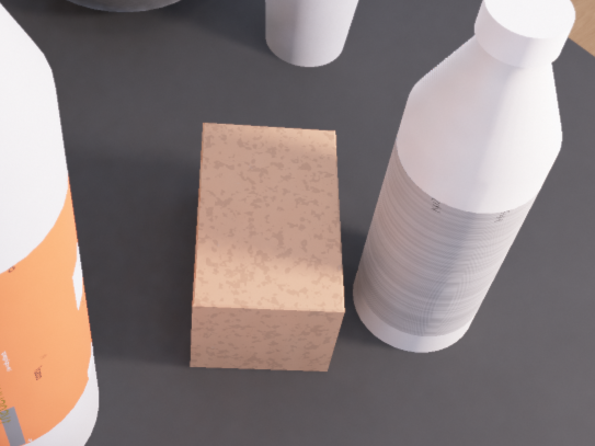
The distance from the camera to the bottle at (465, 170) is 0.33 m.
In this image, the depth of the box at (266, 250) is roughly 0.39 m.
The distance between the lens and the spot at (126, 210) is 0.46 m.
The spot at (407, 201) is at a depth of 0.36 m.
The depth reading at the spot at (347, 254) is 0.46 m.
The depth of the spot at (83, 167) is 0.47 m.
